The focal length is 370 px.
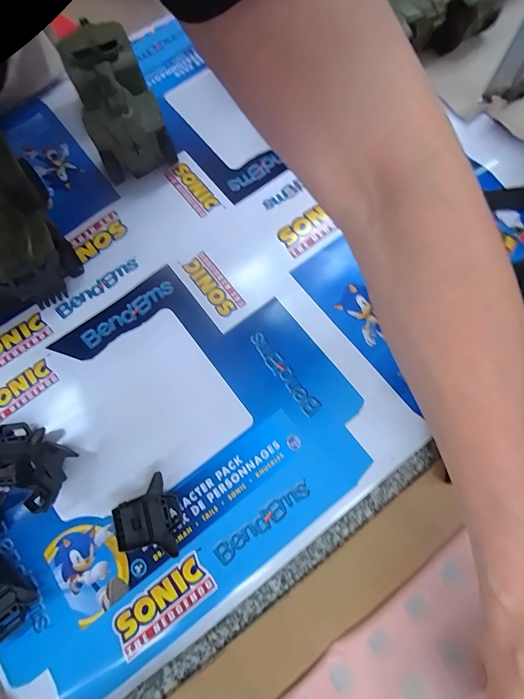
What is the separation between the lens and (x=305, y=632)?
30.0 centimetres

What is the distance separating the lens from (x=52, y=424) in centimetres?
36.5

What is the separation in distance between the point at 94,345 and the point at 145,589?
23.2cm

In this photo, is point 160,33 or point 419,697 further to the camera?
point 160,33

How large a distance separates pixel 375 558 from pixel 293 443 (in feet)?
0.381

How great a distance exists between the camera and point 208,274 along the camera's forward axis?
1.313 ft

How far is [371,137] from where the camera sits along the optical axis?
0.155 metres

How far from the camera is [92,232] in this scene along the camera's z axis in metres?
0.420

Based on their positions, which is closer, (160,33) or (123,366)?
(123,366)

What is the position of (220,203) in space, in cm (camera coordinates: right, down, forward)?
(-4.8, -16.9, 42.8)

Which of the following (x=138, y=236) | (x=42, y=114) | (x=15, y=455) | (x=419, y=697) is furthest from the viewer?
(x=42, y=114)

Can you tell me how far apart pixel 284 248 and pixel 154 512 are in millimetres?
293

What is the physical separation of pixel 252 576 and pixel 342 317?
0.841 ft

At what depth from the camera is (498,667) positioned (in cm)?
19.7

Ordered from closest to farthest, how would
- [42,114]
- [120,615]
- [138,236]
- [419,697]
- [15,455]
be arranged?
[419,697]
[120,615]
[15,455]
[138,236]
[42,114]

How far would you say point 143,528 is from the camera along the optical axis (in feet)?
1.057

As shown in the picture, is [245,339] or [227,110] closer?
[245,339]

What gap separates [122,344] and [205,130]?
0.288 metres

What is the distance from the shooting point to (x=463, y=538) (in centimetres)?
29.6

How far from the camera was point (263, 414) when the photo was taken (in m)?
0.361

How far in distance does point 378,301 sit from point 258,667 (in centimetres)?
30.4

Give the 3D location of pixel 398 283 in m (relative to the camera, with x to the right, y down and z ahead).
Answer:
(0.068, -0.033, 0.185)

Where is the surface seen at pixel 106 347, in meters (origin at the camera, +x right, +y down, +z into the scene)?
(-0.161, -0.002, 0.382)
